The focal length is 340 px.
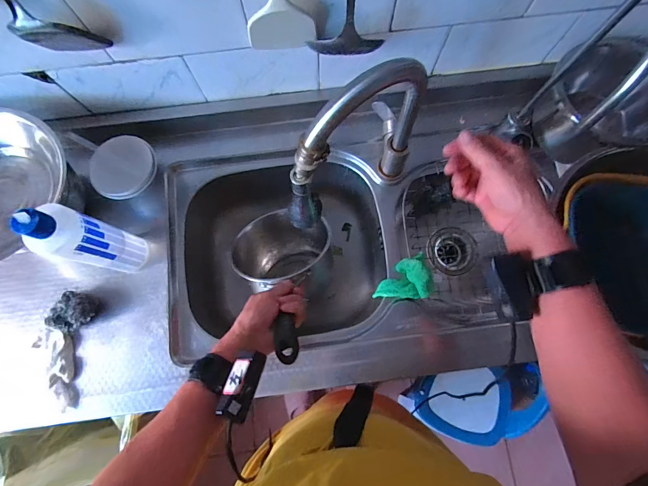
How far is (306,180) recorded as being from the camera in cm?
41.4

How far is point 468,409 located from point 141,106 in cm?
121.5

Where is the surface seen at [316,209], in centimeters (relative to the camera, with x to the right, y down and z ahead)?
(-1.2, -4.9, 49.6)

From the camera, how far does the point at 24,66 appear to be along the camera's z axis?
0.465 m

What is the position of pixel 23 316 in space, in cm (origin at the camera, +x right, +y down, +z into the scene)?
(-50.9, 12.5, 57.1)

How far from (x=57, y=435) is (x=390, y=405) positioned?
65.9 centimetres

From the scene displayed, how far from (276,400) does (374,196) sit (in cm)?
90.7

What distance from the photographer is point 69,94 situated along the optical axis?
52.9cm

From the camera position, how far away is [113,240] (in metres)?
0.485

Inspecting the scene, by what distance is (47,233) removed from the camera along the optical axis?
0.400m

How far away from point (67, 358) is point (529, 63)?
92.1 centimetres

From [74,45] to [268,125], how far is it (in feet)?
1.018

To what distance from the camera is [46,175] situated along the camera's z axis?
0.525 meters

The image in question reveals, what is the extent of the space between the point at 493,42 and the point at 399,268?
0.389m

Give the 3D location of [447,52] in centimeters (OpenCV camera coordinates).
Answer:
(19.9, -30.7, 54.3)

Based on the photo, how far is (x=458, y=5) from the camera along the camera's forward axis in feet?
1.510

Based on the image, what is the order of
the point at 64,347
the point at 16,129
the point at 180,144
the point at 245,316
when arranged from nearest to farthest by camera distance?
the point at 245,316 → the point at 16,129 → the point at 64,347 → the point at 180,144

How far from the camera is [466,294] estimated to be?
675 mm

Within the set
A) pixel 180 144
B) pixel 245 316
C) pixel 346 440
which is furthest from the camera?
pixel 180 144

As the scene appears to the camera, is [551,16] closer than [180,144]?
Yes

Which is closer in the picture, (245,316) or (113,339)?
(245,316)

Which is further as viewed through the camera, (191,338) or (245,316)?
(191,338)

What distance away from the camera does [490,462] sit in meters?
1.186
